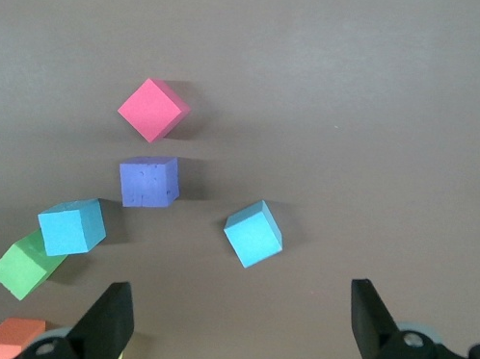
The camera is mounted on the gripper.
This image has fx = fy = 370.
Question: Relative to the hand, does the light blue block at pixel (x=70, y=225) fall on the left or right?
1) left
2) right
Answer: 1

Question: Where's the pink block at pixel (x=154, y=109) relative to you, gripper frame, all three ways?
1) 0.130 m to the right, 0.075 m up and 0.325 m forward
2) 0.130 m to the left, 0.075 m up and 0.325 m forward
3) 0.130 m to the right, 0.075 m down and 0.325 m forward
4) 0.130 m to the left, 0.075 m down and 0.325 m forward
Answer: 2

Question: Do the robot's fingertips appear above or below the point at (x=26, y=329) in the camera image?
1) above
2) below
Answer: 1

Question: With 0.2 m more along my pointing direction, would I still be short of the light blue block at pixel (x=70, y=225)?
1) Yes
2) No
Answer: 1

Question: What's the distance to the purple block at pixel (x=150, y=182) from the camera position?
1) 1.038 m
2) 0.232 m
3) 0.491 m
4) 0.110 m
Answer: 3

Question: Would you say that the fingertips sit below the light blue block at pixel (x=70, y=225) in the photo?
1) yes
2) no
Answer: 1

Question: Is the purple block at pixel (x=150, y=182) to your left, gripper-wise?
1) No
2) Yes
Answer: 2

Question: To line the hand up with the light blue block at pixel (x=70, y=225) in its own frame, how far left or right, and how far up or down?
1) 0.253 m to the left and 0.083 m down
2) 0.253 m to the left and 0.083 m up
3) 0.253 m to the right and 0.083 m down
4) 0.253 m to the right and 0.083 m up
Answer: 1

